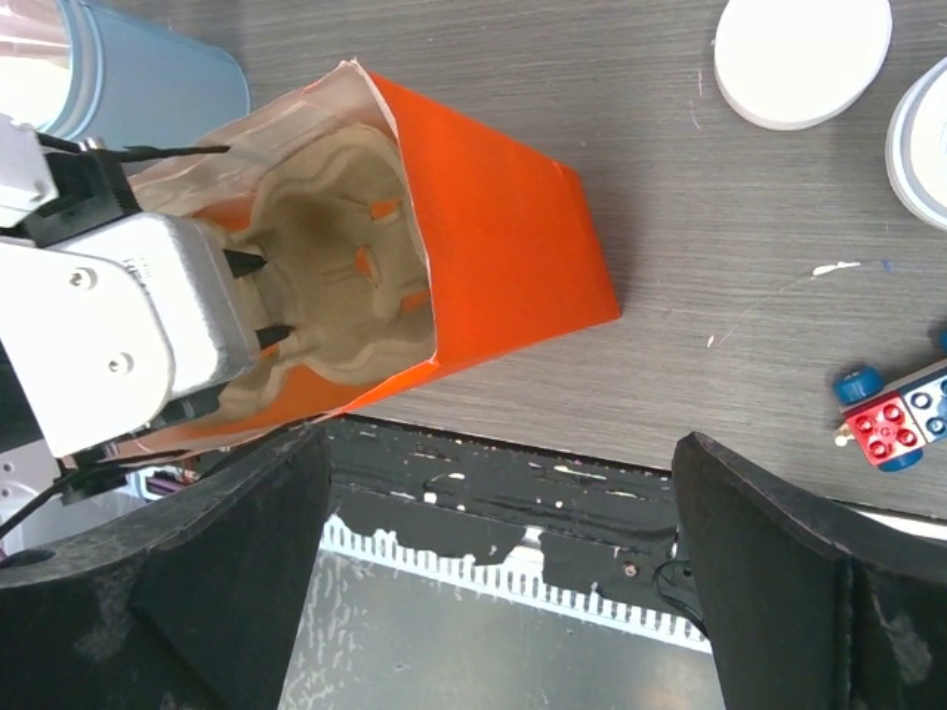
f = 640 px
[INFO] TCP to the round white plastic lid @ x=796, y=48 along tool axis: 297 millimeters.
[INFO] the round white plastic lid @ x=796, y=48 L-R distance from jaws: Right 170 millimeters.
